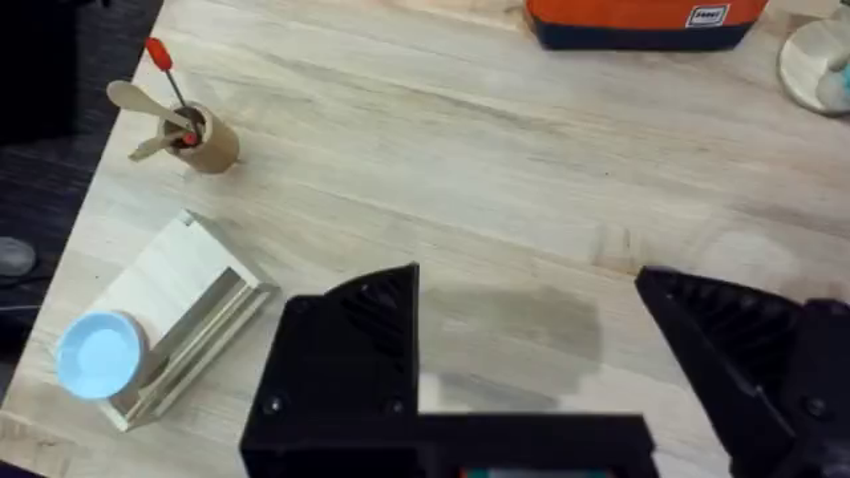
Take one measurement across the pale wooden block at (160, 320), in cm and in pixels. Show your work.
Actual size ≈ 12.0 cm
Endpoints: (115, 279), (208, 364)
Apparent size = √((208 - 115)² + (364 - 279)²) = 126 px
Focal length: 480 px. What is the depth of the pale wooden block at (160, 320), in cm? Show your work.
Distance = focal length · actual size / apparent size = 480 · 12.0 / 126 = 45.7 cm
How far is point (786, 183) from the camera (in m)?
0.486
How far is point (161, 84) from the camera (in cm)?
56.4
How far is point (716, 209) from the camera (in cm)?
48.7
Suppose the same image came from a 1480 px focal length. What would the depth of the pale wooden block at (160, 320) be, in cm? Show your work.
Distance = focal length · actual size / apparent size = 1480 · 12.0 / 126 = 141.0 cm
